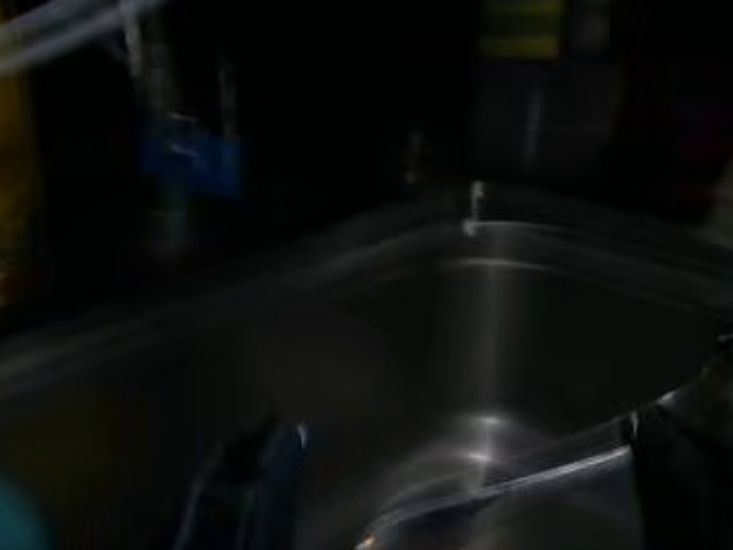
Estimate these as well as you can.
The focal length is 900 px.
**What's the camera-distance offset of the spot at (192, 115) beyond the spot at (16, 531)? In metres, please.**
0.265

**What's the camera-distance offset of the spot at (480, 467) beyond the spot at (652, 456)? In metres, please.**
0.609

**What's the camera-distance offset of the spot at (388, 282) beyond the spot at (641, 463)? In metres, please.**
0.529

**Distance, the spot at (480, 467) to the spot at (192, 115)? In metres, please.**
0.355

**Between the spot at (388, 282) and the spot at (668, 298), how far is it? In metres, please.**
0.194

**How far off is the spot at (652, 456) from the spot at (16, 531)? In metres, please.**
0.232

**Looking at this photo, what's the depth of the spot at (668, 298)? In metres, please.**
0.614

